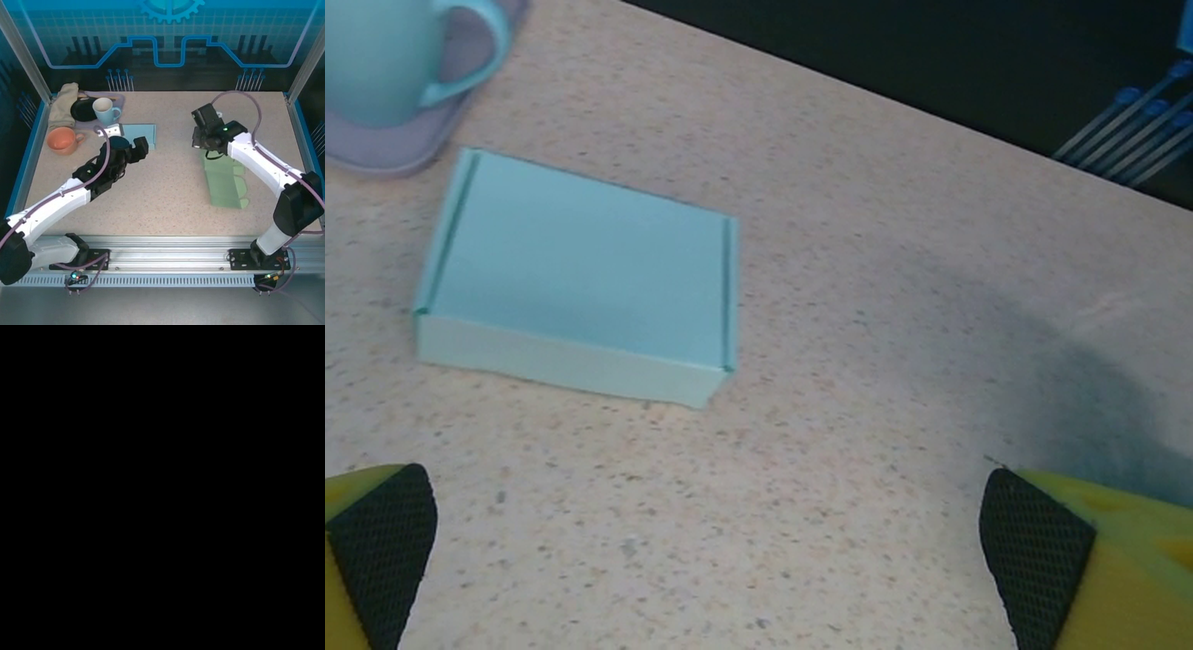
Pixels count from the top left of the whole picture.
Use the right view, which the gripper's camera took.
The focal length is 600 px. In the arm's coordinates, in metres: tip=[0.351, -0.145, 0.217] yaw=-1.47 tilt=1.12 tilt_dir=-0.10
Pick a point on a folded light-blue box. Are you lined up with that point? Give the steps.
Folded light-blue box: at (576, 280)
Going straight down, the gripper lands at: (522, 616)
Offset right in the picture ≈ -0.005 m (measured in the arm's xy plane; from this camera angle, the point appears right of the landing spot)
Offset up in the picture ≈ 0.142 m
Picture right, in the arm's axes = (cos(yaw), sin(yaw)) = (cos(-1.47), sin(-1.47)) = (0.101, -0.995)
Picture up, in the arm's axes = (-sin(yaw), cos(yaw)) = (0.995, 0.101)
Move = offset right * picture right + offset up * picture up = -0.005 * (0.101, -0.995) + 0.142 * (0.995, 0.101) = (0.141, 0.019) m
Target = tip + move = (0.351, -0.145) + (0.141, 0.019) = (0.492, -0.126) m
Distance to move = sqrt(0.141^2 + 0.019^2) = 0.142 m
Lined up (within 0.02 m)? 0.142 >= 0.02, so no
